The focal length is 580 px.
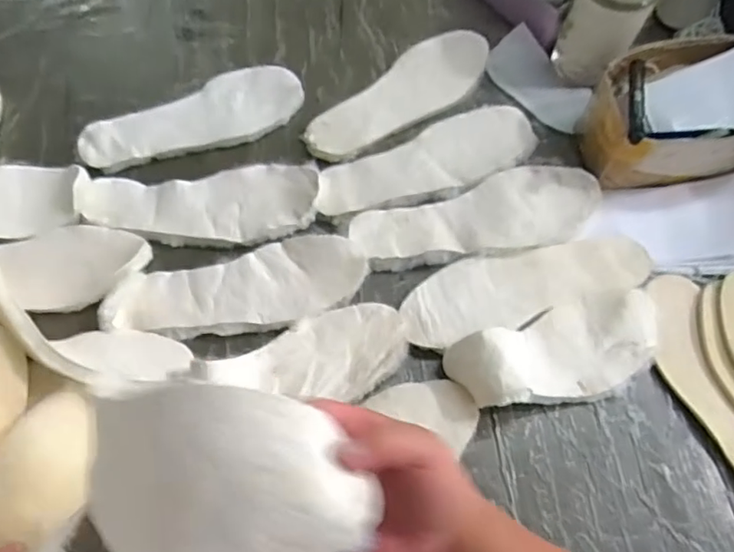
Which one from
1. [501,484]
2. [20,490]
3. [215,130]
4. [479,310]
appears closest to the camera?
[20,490]

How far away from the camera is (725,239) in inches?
26.27

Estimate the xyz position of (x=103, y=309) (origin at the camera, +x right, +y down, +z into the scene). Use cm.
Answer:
(-26.9, 3.6, 56.6)

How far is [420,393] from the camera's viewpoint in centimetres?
56.0

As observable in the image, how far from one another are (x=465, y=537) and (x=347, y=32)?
685 millimetres

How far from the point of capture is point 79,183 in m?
0.630

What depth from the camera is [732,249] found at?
65.9 centimetres

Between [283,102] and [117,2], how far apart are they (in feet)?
0.930

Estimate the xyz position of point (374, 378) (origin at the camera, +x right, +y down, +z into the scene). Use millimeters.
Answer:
(5, 103, 565)

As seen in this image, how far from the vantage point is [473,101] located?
0.755 metres

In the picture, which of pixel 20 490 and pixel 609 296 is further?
pixel 609 296

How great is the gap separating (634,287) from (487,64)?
0.341m

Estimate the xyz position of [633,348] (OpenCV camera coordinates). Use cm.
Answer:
(26.1, 7.7, 60.2)

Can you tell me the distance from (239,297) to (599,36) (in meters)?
0.499

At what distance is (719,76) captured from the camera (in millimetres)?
664

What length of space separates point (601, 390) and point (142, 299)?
1.551ft

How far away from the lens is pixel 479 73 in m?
0.771

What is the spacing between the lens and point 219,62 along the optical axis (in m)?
0.785

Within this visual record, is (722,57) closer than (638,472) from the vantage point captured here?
No

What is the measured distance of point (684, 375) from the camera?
1.972ft

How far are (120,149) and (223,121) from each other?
12.7cm

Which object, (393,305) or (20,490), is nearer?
(20,490)

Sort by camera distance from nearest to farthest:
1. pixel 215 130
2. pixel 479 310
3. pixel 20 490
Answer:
1. pixel 20 490
2. pixel 479 310
3. pixel 215 130
